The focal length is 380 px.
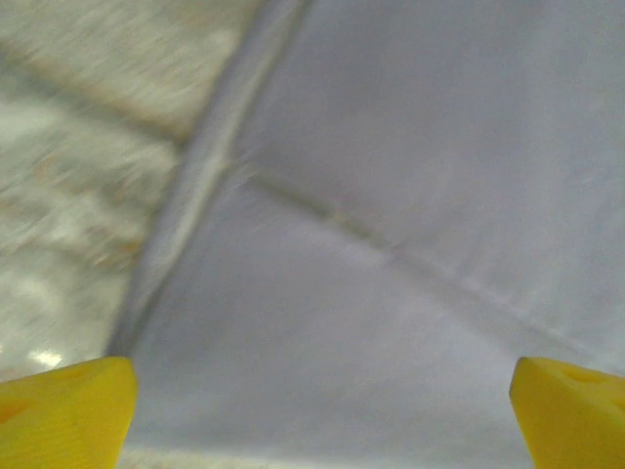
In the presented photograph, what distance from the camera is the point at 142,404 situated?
16.3 centimetres

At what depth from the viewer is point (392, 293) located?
19.2cm

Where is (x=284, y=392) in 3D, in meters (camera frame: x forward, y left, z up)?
(0.184, 0.016, -0.076)

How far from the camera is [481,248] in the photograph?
0.205 meters

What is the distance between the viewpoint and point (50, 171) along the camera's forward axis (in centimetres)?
13.4

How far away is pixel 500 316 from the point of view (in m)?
0.220

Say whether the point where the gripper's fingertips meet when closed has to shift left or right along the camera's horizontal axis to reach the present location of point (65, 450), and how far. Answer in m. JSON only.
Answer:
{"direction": "left", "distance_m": 0.048}

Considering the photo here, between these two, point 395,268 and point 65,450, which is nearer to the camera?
point 65,450

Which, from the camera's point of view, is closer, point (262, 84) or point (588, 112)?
point (262, 84)

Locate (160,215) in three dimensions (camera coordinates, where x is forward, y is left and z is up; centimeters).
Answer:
(14.9, 6.1, 0.8)

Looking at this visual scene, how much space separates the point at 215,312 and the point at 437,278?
11.2 cm

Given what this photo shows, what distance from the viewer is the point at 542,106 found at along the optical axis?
0.651 feet

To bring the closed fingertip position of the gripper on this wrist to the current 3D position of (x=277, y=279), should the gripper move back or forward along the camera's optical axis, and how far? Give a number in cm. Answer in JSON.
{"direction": "forward", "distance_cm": 7.8}

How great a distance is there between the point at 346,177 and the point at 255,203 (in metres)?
0.042

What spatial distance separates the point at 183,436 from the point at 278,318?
6.9cm

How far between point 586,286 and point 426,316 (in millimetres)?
119

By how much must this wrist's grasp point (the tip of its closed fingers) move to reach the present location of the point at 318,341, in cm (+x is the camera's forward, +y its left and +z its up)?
(9.1, 0.1, -1.6)

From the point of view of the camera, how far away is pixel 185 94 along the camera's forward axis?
5.62 inches

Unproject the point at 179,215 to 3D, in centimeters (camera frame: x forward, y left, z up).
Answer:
(15.2, 5.5, 0.8)

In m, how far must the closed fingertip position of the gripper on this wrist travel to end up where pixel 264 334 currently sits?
0.086

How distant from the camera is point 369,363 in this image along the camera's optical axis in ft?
0.646

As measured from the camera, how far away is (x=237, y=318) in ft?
0.553

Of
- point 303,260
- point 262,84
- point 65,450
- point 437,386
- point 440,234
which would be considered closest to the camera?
point 65,450

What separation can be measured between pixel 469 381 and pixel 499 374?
0.023 metres

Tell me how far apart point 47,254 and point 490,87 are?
0.674 ft

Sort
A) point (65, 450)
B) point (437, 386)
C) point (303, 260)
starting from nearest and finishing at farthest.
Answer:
1. point (65, 450)
2. point (303, 260)
3. point (437, 386)
